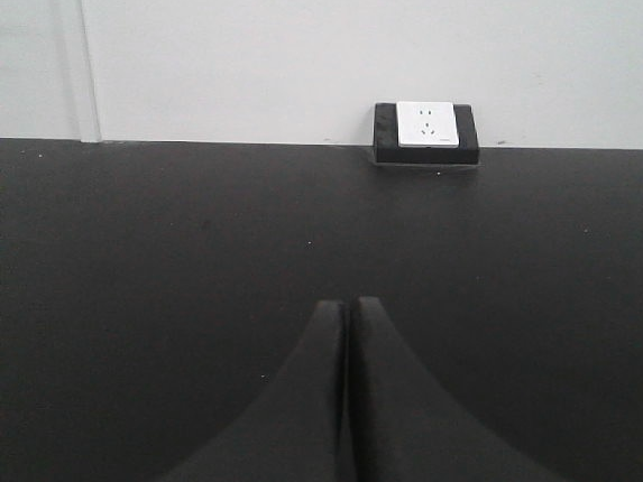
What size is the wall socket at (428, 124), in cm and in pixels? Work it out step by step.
True size ≈ 8.6 cm
Endpoints: (397, 124), (456, 124)
Size in pixels = 456 - 397 = 59 px
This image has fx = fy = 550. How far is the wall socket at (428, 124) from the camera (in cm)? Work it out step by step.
Distance = focal length × true size / size in pixels = 550 × 8.6 / 59 = 80.2 cm
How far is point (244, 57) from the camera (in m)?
0.823
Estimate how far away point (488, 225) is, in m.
0.601
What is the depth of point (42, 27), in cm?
80.1
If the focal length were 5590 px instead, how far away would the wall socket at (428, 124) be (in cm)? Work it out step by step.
Distance = focal length × true size / size in pixels = 5590 × 8.6 / 59 = 814.8 cm
